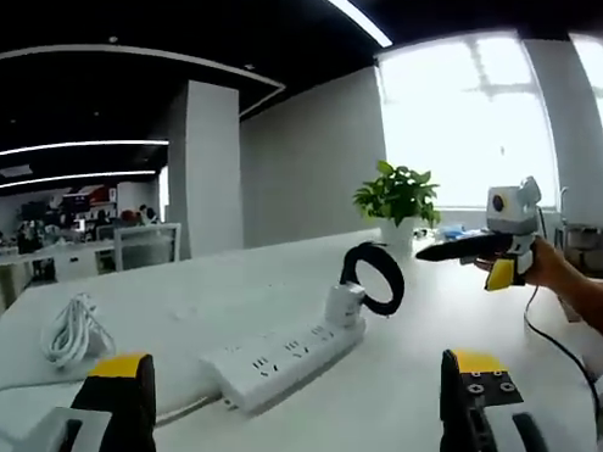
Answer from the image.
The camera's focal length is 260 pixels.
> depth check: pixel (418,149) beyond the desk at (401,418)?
yes
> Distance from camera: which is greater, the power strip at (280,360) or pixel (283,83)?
pixel (283,83)
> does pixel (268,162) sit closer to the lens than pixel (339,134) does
no
